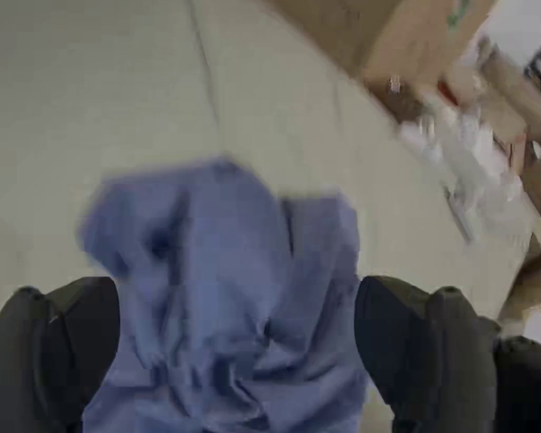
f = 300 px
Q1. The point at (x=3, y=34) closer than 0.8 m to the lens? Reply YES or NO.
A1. YES

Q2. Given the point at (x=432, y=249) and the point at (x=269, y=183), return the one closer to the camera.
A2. point at (x=269, y=183)

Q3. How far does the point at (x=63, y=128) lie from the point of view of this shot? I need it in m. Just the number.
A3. 0.327

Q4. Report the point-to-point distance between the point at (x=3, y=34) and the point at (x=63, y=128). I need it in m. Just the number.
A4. 0.328

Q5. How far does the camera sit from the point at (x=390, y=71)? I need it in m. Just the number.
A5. 0.698

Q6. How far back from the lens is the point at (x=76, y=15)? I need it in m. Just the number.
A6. 0.444

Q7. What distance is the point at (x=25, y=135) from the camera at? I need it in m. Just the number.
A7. 0.297

